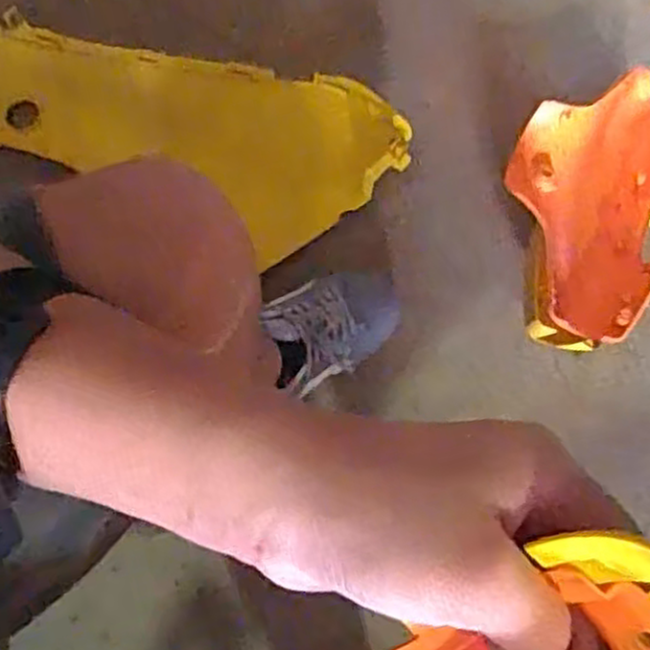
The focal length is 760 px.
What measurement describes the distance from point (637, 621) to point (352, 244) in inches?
28.41

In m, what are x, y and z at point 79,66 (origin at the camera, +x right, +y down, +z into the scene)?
(-0.296, -0.307, 0.935)

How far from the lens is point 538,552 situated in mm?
213

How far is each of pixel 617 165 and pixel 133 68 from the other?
22.32 inches

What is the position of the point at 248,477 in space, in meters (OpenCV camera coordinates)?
(-0.022, 0.045, 0.219)

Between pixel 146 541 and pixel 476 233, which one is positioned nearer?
pixel 146 541

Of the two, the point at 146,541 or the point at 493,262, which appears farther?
the point at 493,262

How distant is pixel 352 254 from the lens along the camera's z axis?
36.00 inches

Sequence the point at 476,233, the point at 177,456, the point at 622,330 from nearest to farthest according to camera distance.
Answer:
1. the point at 177,456
2. the point at 622,330
3. the point at 476,233

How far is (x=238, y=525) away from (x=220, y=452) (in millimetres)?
26

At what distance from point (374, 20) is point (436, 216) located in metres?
0.29

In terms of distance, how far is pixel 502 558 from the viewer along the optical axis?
0.20 m

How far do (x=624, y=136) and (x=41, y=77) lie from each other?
0.67m

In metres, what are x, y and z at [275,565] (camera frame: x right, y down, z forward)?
(-0.015, 0.076, 0.233)

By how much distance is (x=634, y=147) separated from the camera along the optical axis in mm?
810

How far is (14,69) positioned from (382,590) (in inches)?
35.35

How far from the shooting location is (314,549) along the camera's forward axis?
0.710ft

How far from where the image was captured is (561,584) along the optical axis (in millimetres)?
219

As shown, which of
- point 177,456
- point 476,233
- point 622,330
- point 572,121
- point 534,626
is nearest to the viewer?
point 534,626

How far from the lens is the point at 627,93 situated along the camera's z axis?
822mm

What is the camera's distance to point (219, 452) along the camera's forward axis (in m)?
0.22

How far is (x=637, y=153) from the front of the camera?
0.81 metres
